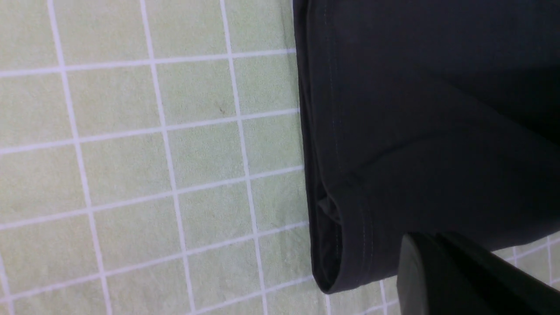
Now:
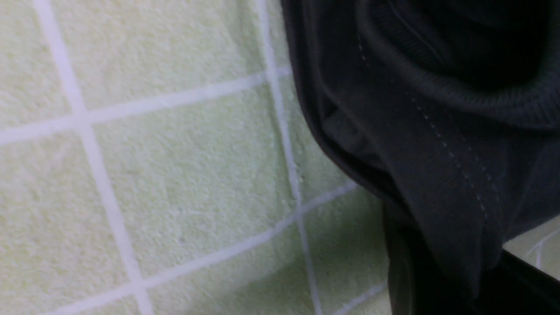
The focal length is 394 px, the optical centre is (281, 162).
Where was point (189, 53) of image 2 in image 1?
out of view
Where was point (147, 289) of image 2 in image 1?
out of view
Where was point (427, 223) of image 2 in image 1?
moved
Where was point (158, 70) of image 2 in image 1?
out of view
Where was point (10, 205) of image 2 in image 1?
out of view
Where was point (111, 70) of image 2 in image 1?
out of view
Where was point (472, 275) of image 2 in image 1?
on the gripper
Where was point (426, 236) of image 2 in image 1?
on the gripper
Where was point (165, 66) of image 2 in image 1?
out of view
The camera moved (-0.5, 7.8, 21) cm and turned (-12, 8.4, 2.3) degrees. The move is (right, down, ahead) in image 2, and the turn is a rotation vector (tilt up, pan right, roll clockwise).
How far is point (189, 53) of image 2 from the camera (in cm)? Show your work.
Match in image 1: out of view, so can't triangulate
Estimated depth ≈ 9.1 cm
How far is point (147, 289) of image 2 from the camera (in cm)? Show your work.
Match in image 1: out of view, so can't triangulate
Estimated depth ≈ 10.0 cm
